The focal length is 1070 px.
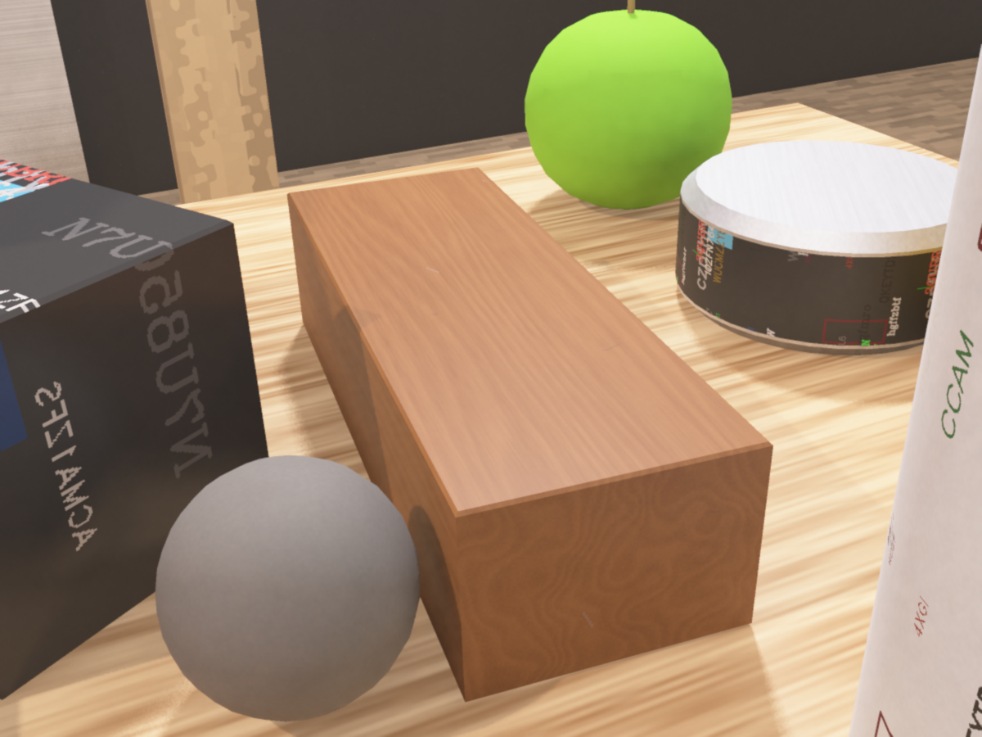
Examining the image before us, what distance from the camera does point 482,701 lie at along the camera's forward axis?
0.182m

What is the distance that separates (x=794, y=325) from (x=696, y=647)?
116mm

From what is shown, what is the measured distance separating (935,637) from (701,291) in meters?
0.191

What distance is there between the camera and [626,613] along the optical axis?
184 mm

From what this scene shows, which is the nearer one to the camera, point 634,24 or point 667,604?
point 667,604

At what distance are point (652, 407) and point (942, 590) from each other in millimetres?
80

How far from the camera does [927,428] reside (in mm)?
114

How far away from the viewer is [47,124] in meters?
2.073

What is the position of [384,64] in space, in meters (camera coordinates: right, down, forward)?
(-0.261, -0.744, 2.621)

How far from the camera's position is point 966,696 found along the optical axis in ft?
0.366

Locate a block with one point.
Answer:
[526,432]

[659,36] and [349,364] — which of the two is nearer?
[349,364]

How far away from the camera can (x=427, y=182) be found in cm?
29.5

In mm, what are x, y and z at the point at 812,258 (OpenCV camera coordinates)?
(81, -28, 271)

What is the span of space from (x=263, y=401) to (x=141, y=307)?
0.286 ft

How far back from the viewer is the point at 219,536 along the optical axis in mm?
160

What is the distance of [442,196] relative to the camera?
0.285 metres

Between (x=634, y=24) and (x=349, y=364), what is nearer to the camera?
(x=349, y=364)
